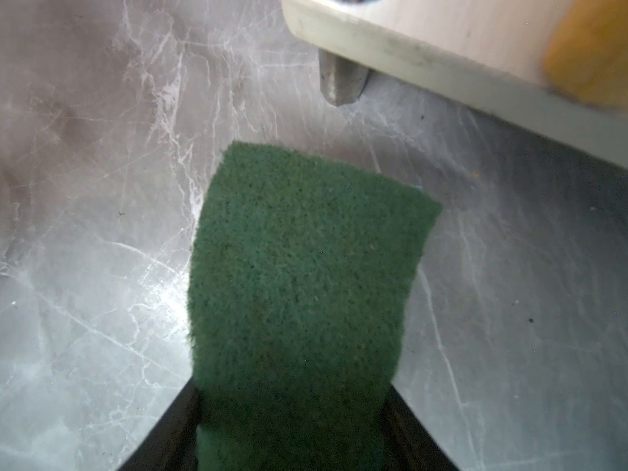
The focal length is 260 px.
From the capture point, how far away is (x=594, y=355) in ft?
0.433

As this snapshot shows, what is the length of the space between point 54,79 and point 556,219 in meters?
0.276

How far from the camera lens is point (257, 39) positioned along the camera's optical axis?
0.447 feet

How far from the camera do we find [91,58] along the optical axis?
0.140 meters

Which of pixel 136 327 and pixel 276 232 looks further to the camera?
pixel 136 327

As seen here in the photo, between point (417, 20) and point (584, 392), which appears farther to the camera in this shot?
point (584, 392)

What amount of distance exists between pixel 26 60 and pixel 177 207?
0.419ft

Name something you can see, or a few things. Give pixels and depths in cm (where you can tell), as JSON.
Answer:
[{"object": "bench", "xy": [68, 204], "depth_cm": 14.0}, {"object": "green-topped sponge", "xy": [300, 265]}]

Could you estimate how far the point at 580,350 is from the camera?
0.132m

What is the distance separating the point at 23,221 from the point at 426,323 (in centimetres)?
22.9

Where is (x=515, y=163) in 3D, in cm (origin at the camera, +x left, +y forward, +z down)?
(-9.5, 13.2, -3.2)

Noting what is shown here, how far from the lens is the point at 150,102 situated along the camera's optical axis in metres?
0.138

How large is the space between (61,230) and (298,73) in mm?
157

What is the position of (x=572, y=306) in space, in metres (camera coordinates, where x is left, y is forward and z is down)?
(-0.118, 0.132, 0.030)

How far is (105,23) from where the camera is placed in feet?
0.457

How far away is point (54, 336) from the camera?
141mm

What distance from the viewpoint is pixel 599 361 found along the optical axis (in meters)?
0.132
